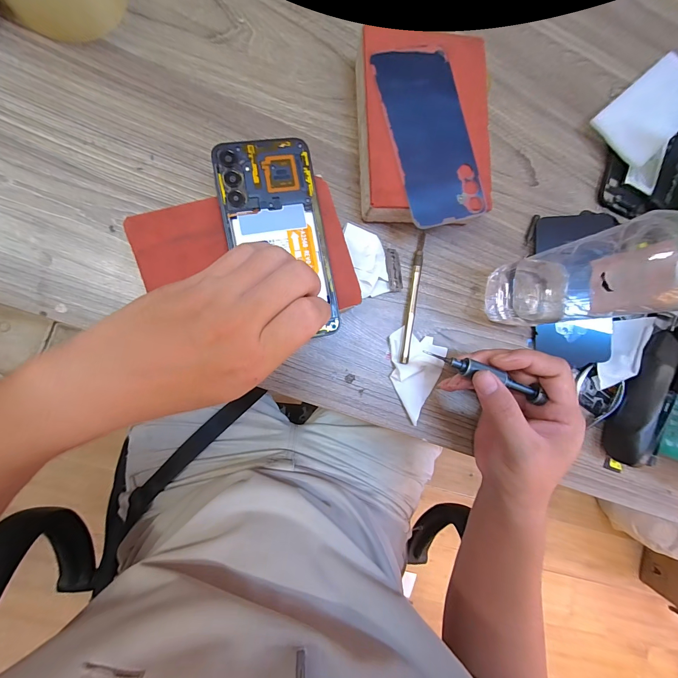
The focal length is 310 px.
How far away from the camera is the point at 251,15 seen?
28.5 centimetres

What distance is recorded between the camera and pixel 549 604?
1.168m

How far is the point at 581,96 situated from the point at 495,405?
1.232 ft

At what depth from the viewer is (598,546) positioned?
1.161 metres

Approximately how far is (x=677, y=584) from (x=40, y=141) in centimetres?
191.5

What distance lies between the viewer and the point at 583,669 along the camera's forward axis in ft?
3.705

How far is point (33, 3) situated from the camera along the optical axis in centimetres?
23.9

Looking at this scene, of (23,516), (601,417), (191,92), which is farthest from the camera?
(23,516)

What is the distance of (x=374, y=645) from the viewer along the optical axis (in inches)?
9.29

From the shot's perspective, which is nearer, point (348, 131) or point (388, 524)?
point (348, 131)

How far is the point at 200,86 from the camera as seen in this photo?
0.912ft

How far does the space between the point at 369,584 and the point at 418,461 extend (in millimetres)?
213

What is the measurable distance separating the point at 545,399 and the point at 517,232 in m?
0.185

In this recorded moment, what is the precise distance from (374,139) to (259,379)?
8.86 inches

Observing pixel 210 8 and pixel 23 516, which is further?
pixel 23 516

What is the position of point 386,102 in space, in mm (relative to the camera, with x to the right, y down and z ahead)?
(42, -209, 272)

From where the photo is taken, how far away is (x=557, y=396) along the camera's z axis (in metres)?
0.240

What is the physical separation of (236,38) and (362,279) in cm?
25.1

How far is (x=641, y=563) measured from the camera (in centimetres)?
116.8

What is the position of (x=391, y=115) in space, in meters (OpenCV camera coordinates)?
(0.047, -0.200, 0.275)

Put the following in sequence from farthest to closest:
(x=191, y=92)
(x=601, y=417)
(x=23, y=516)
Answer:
(x=23, y=516)
(x=601, y=417)
(x=191, y=92)

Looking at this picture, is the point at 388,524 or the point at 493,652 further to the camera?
the point at 388,524

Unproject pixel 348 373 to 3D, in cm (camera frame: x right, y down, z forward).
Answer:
(0.9, 3.4, 29.8)
